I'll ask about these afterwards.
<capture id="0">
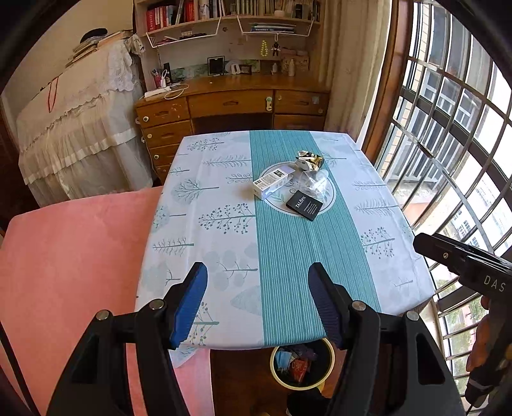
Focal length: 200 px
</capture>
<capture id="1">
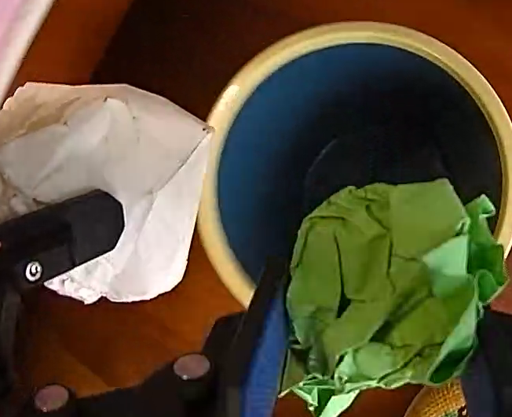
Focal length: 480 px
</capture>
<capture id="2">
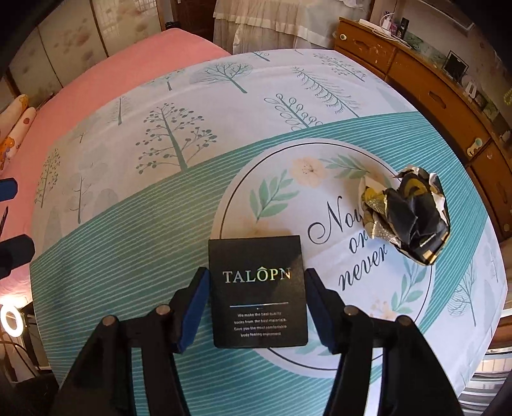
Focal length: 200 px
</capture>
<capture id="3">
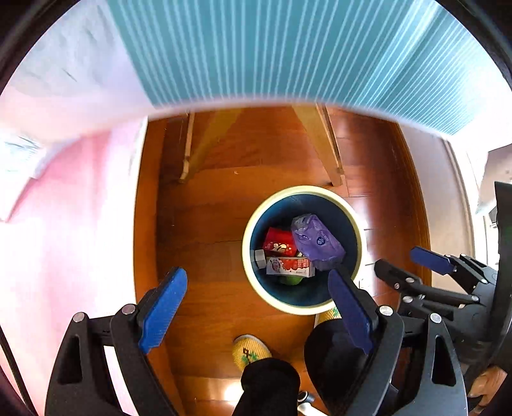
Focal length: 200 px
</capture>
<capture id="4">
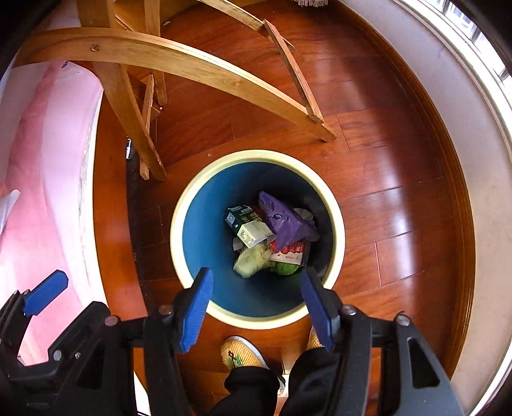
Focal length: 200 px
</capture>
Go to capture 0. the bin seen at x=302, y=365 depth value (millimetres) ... 601
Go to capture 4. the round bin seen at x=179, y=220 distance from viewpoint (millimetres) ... 258
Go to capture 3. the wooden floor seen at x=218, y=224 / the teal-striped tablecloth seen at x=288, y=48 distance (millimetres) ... 530
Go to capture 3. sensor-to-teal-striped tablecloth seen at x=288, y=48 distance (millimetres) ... 58
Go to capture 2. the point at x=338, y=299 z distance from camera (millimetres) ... 83
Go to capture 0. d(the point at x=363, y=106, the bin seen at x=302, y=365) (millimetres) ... 1138
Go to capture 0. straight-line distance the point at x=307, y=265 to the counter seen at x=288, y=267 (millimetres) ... 38
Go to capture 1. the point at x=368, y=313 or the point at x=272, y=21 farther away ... point at x=272, y=21
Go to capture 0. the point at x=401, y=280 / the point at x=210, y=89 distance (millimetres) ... 1157
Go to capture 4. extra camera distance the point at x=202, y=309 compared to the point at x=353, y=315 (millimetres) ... 25
